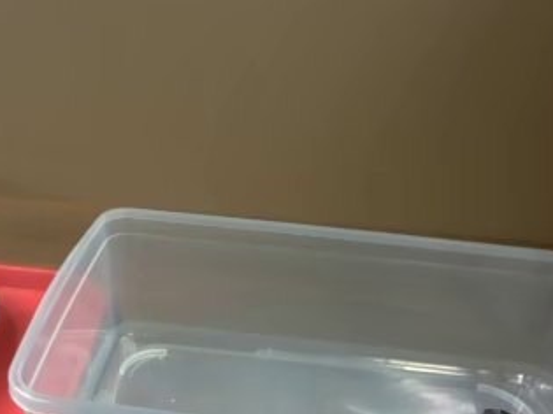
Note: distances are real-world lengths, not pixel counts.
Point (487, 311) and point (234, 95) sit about 32 cm from each other.
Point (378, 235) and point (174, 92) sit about 29 cm from each other.
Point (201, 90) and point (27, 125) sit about 19 cm from each other.
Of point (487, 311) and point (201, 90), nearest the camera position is point (487, 311).
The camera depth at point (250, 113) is 59 cm.
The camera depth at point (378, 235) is 37 cm.
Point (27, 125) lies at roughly 57 cm from the camera.
